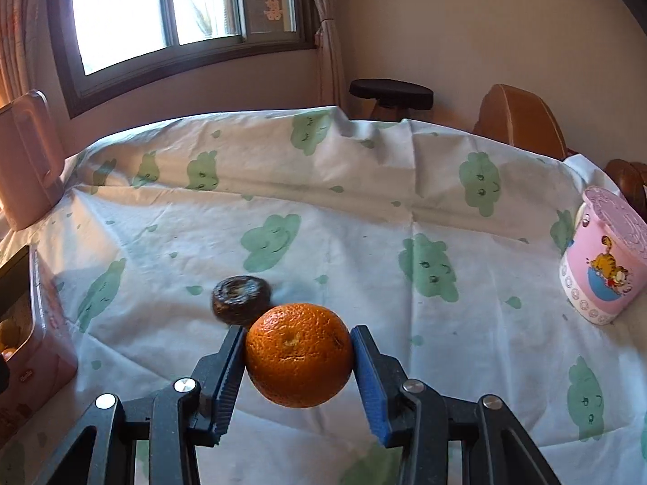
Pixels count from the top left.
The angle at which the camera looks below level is 42°.
